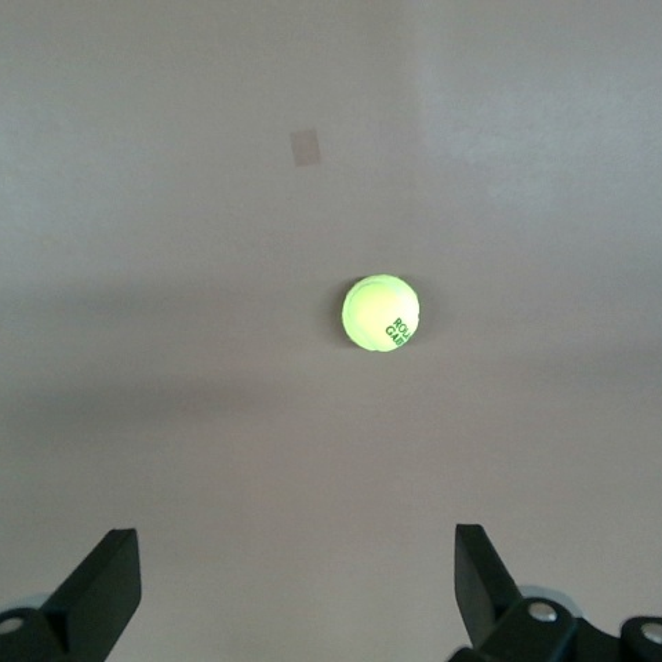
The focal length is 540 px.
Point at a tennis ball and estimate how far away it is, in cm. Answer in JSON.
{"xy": [379, 311], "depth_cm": 46.2}
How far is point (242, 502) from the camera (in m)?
0.547
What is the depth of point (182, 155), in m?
0.459
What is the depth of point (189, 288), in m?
0.489
